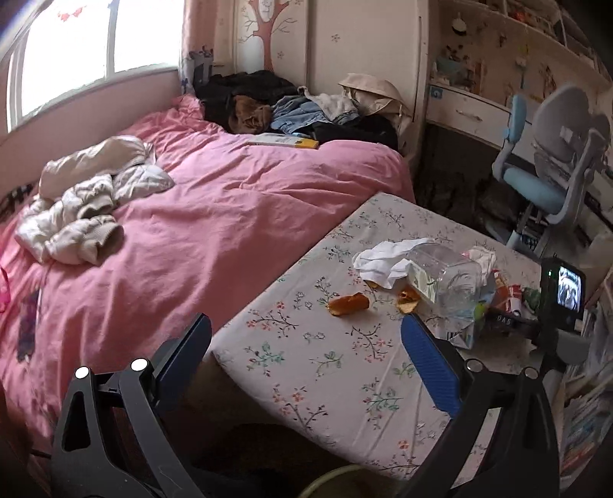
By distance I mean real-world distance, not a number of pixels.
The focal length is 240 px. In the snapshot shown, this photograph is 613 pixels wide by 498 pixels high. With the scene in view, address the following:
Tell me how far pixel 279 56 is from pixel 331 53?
1.142 ft

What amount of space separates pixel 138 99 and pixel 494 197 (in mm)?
2167

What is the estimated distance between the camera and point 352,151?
0.649 meters

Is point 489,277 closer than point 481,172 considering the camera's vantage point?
Yes

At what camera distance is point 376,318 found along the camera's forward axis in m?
0.273

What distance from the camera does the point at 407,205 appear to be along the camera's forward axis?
489 millimetres

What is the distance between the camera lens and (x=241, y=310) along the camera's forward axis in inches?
10.88

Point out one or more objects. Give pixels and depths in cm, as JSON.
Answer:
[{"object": "container", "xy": [444, 276], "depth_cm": 20.0}, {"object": "pink bed", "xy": [229, 214], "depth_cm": 35.4}]

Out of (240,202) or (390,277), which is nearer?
(390,277)

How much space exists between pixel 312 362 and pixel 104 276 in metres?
0.296

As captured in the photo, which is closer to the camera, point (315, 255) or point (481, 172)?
point (315, 255)

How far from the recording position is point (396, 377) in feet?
0.690

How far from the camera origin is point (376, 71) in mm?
862

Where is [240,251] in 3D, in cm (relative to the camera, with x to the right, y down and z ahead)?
(-8.8, 0.2, 31.8)

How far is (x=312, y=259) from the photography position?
1.145 ft

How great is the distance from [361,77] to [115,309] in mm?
1106

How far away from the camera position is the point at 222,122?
0.991 m

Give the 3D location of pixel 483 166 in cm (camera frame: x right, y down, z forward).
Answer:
(116.5, -54.2, 114.0)
